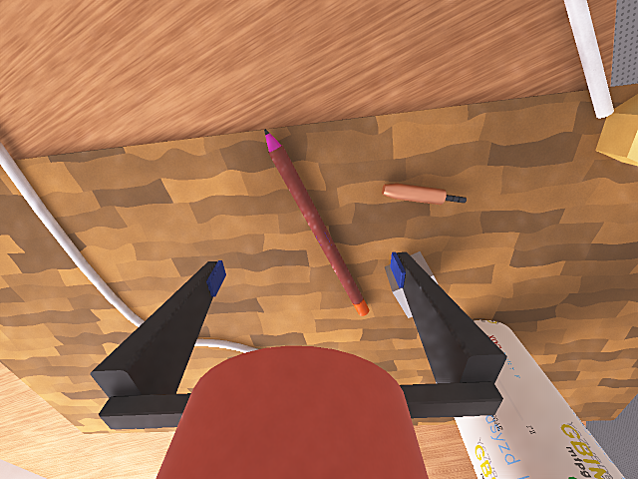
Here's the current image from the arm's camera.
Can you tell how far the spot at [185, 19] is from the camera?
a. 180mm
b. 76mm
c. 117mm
c.
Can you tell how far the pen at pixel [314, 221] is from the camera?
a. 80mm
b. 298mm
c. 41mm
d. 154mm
d.
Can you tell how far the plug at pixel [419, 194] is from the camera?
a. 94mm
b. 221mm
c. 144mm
c.
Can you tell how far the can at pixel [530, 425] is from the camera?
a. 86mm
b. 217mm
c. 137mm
c.
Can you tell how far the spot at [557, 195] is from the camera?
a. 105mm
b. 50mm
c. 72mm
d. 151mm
d.
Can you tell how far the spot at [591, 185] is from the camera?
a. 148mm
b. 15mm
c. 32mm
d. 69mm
a.
